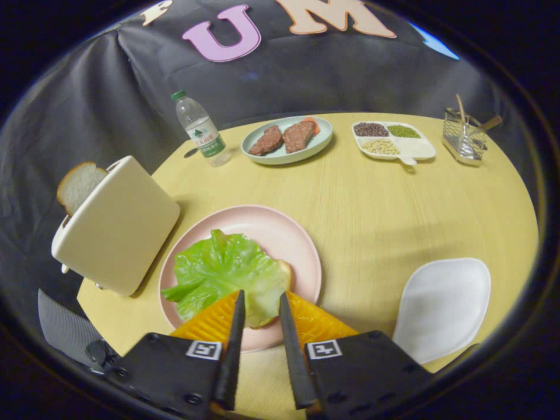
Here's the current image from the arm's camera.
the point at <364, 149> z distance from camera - 31.4 cm
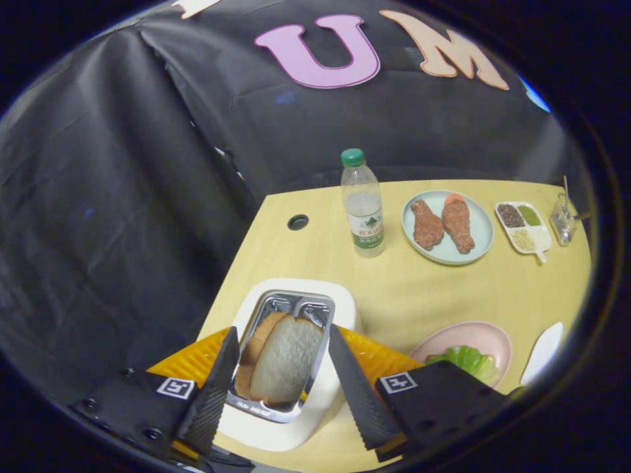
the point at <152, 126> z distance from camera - 39.1 cm
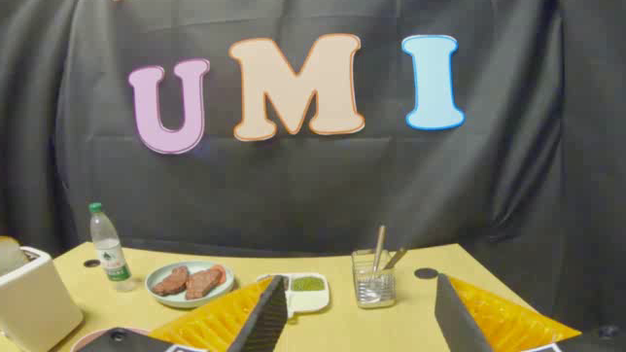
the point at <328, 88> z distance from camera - 83.8 cm
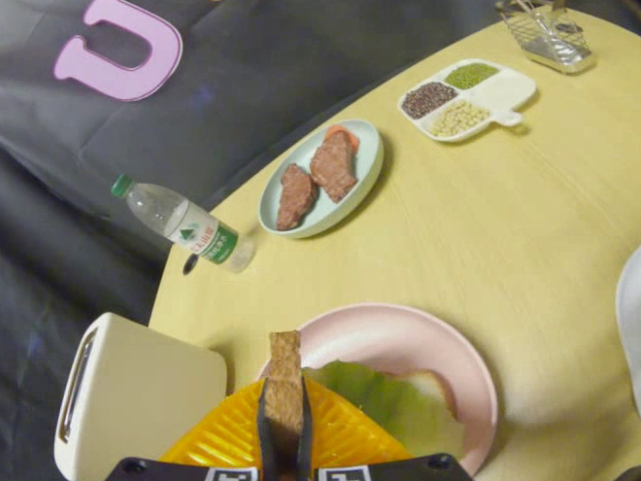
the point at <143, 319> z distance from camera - 73.6 cm
